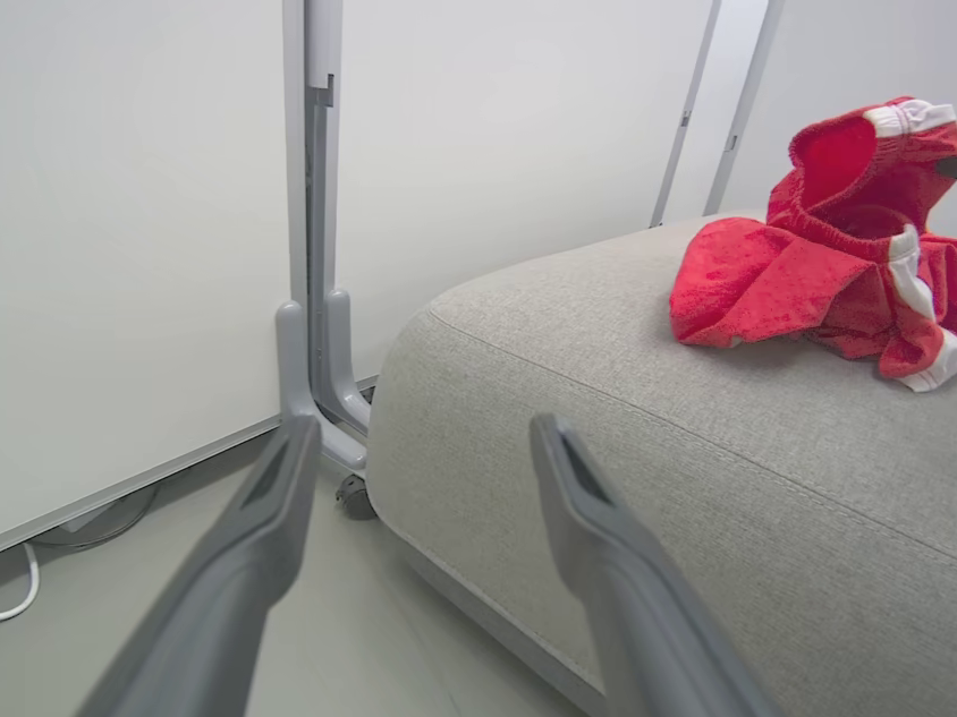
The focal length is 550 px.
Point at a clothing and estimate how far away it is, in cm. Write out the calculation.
Location: (837, 273)
Opposite edges: (828, 346), (878, 106)
Size in pixels = sqrt((878 - 828)**2 + (346 - 106)**2) = 245 px
Real size ~ 15.3 cm
Depth = focal length * real size / size in pixels = 550 * 15.3 / 245 = 34.3 cm
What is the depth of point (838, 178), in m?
0.344
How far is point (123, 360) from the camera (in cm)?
56.1
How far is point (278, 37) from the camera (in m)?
0.548
